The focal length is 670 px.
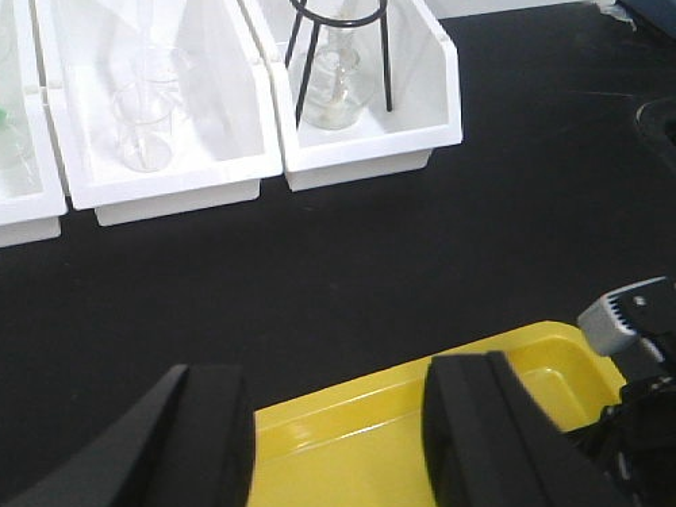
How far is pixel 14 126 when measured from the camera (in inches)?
21.07

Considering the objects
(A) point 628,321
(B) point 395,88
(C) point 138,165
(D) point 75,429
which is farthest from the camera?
(B) point 395,88

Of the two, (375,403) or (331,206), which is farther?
(331,206)

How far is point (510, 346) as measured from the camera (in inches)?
18.72

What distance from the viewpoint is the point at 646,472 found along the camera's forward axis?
33.4cm

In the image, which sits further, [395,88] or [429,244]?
[395,88]

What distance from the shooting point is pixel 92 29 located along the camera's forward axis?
0.605 meters

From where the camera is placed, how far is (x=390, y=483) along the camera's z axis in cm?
43.9

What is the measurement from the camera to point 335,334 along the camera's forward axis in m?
0.500

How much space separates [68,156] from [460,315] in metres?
0.312

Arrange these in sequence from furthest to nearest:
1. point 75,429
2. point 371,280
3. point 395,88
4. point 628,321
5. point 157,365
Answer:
point 395,88
point 371,280
point 157,365
point 75,429
point 628,321

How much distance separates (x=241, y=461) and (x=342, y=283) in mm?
426

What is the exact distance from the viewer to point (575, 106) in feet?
2.265

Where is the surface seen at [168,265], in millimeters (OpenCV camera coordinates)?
(-132, 9, 520)

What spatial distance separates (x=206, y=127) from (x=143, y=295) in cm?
17.9

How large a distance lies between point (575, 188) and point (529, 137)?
7.2 cm

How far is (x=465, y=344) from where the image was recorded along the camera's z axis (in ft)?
1.661

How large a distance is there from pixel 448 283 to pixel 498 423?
0.447m

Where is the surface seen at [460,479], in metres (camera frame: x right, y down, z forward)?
(0.016, 0.030, 0.089)

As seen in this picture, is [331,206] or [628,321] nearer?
[628,321]

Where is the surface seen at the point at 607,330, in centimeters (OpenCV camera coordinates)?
(12.8, 3.6, 31.8)

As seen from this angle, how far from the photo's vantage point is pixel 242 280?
52.0cm

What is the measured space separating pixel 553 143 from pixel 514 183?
0.245 feet
